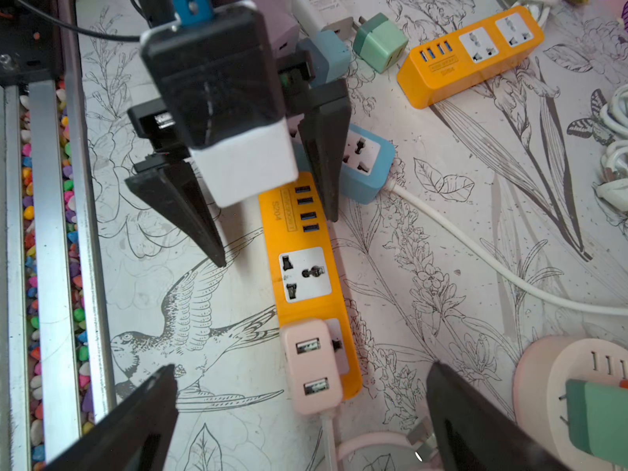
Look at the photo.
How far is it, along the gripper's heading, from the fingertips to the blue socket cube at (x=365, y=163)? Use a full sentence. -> Along the gripper's pointing direction, the blue socket cube at (x=365, y=163) lies ahead of the fingertips by 6.6 in.
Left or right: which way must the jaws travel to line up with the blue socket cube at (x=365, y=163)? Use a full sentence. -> To bring the tool in line with the blue socket cube at (x=365, y=163), nudge it right.
